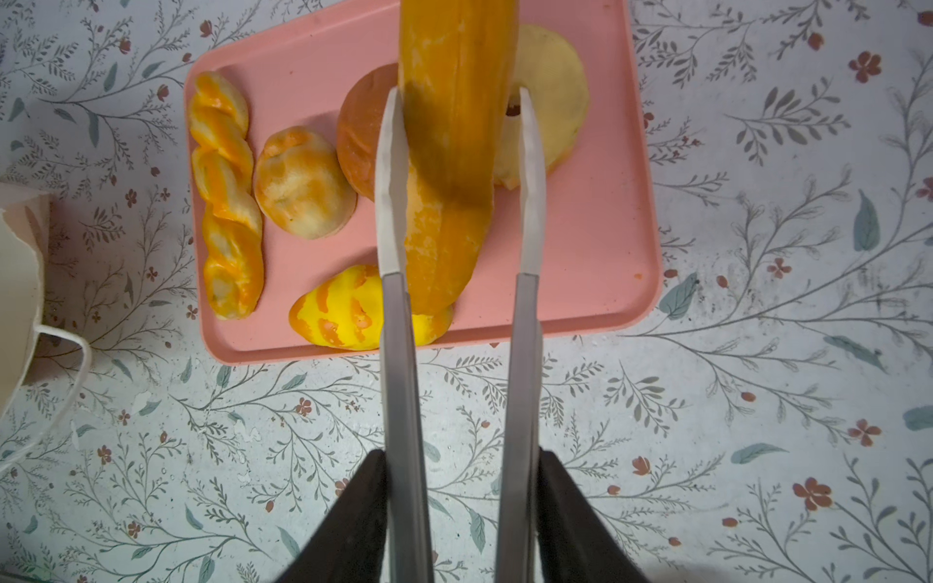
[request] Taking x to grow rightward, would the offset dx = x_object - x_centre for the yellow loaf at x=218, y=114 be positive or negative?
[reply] Negative.
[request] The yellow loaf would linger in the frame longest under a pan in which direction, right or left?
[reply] Left.
